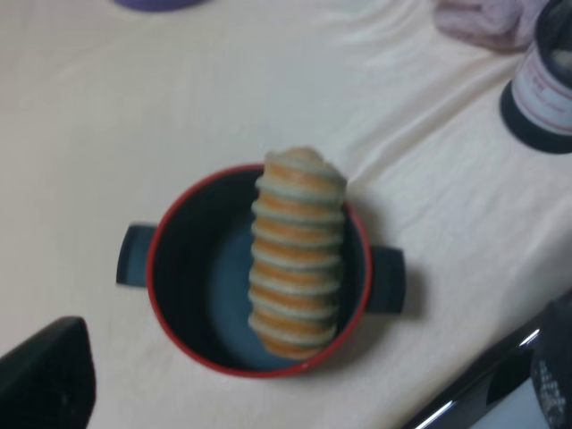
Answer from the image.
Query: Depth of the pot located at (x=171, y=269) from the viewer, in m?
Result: Somewhere near 0.372 m.
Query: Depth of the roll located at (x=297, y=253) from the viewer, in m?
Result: Somewhere near 0.341 m.
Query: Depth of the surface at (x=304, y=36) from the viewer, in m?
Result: Somewhere near 0.496 m.
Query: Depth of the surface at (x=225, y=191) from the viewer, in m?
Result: Somewhere near 0.394 m.
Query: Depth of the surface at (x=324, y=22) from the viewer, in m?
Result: Somewhere near 0.501 m.
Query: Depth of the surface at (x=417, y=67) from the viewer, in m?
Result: Somewhere near 0.481 m.
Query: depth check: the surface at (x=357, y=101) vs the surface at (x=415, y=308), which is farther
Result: I'd go with the surface at (x=357, y=101).
